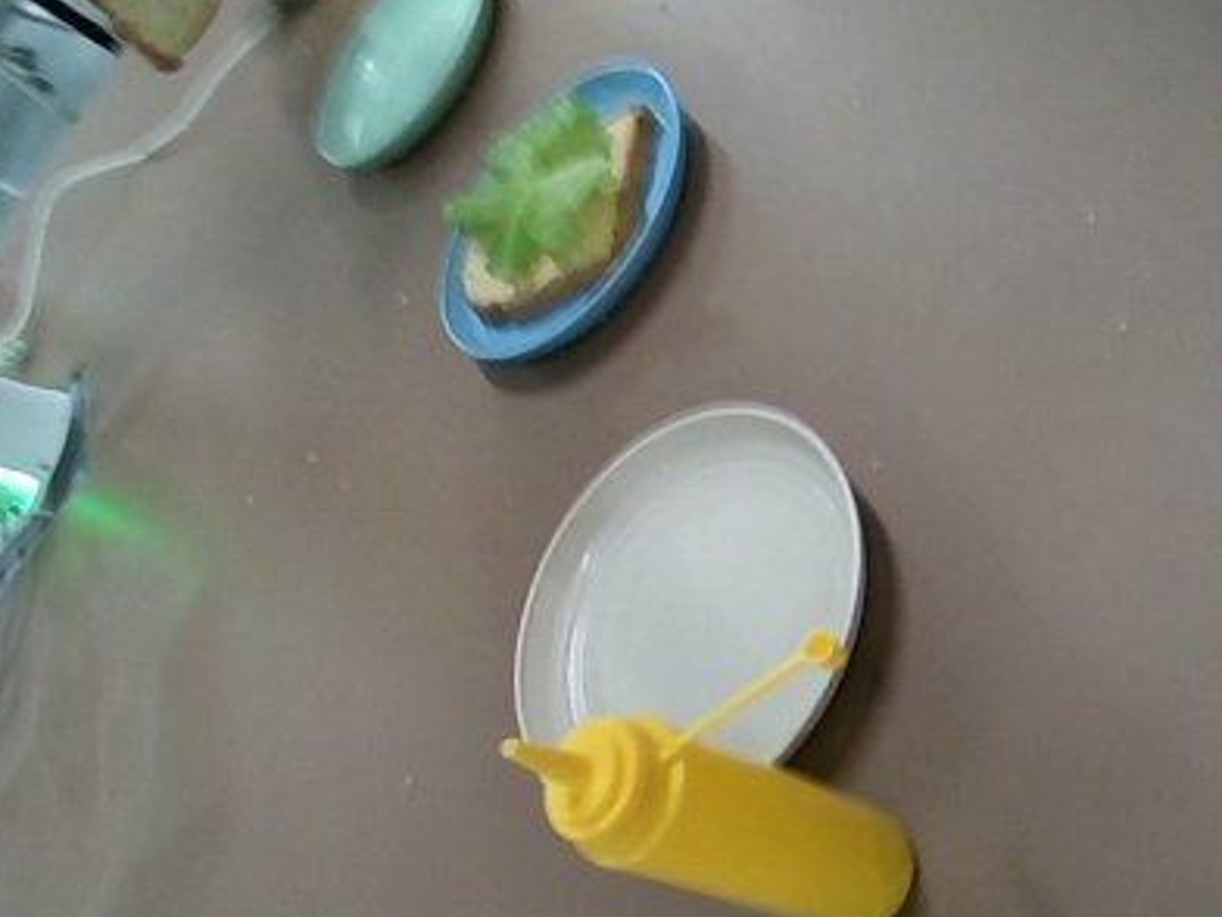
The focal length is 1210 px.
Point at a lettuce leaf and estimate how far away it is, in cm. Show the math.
Pixel: (553, 163)
Edges: (481, 246), (602, 125)
Size in the image = sqrt((602 - 481)^2 + (246 - 125)^2) = 171 px
Physical size: about 10.2 cm
Depth = focal length * physical size / size in the image = 1210 * 10.2 / 171 = 72.2 cm
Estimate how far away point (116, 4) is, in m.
1.087
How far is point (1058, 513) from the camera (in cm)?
45.7
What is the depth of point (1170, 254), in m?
0.465
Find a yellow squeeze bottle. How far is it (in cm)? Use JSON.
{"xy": [656, 803], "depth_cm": 34.3}
